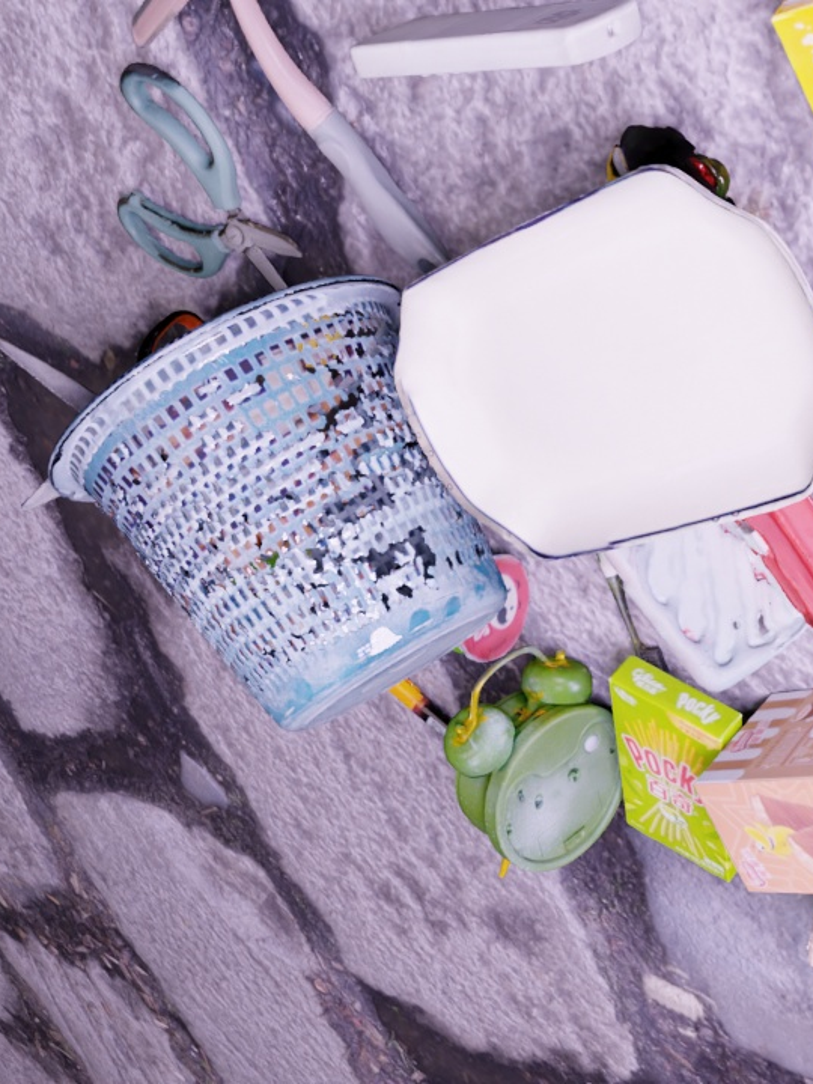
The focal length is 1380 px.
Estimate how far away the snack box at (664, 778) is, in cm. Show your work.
Opposite edges: (628, 658), (730, 879)
True span parallel to the image plane ≈ 15.4 cm
Span in the image = sqrt((730 - 628)^2 + (879 - 658)^2) = 243 px
Depth = focal length * true span / span in the image = 1380 * 15.4 / 243 = 87.5 cm
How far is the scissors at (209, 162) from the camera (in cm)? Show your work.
Opposite edges: (130, 65), (281, 290)
True span parallel to the image plane ≈ 17.3 cm
Span in the image = sqrt((281 - 130)^2 + (290 - 65)^2) = 271 px
Depth = focal length * true span / span in the image = 1380 * 17.3 / 271 = 88.1 cm
